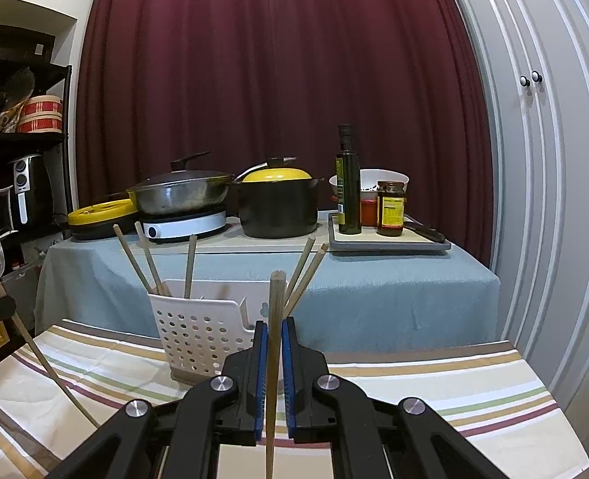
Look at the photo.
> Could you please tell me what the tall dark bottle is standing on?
The tall dark bottle is standing on a tray.
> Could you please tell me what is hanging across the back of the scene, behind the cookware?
A dark red curtain
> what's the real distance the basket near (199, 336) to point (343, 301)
11.5 in
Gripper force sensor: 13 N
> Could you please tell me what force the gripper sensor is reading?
13 N
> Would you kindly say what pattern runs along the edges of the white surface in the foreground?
Coloured stripes
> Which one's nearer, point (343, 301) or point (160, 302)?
Point (160, 302)
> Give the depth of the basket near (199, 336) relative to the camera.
12.7 in
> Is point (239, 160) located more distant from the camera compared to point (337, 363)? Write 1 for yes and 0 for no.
1
